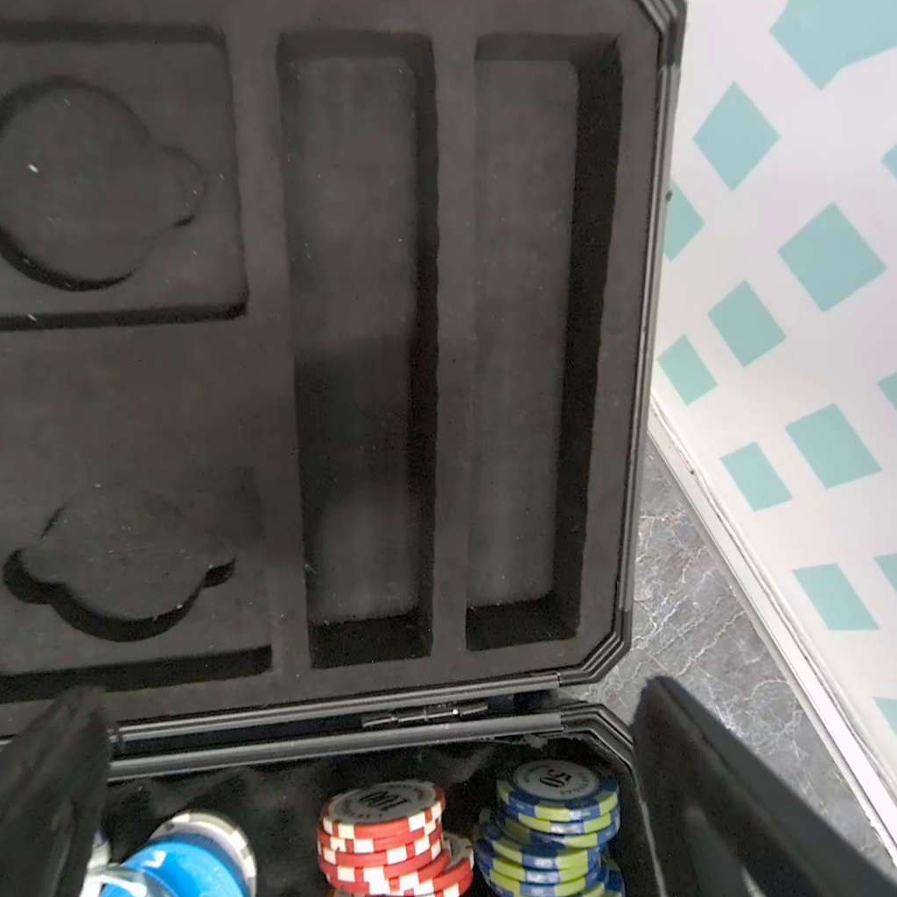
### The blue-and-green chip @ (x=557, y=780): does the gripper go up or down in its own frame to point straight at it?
Shift down.

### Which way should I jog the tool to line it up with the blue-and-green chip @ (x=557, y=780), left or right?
It's right for the blue-and-green chip @ (x=557, y=780).

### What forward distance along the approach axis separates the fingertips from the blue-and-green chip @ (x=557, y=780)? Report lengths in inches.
Approx. 2.6 in.

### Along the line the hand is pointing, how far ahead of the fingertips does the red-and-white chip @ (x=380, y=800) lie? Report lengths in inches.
Something like 2.2 in.

